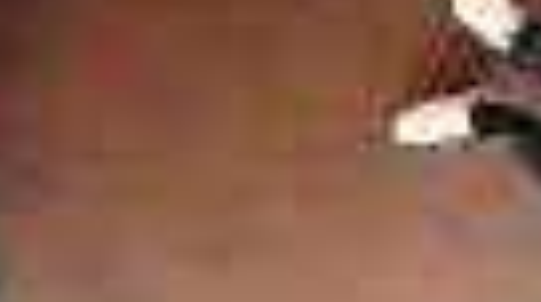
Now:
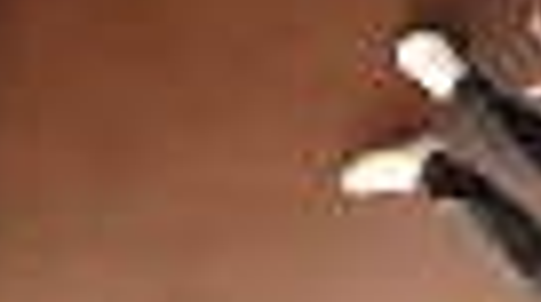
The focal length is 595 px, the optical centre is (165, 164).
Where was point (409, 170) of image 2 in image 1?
[462, 119]
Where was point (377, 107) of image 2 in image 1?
[430, 55]
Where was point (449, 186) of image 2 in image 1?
[504, 127]
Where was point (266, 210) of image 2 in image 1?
[317, 158]
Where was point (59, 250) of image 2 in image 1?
[110, 196]
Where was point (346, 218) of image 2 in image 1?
[396, 167]
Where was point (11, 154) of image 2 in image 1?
[63, 100]
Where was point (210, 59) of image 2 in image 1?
[262, 4]
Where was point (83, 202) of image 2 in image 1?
[134, 148]
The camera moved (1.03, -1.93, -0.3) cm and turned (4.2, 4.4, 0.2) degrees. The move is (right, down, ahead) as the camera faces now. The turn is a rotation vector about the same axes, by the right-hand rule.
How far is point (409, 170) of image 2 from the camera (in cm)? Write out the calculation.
Match in image 1: (462, 119)
Lens distortion: too large to triangulate
Estimated depth ≈ 132.1 cm
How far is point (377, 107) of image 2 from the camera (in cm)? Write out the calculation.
Match in image 1: (430, 55)
Lens distortion: too large to triangulate
Estimated depth ≈ 127.6 cm
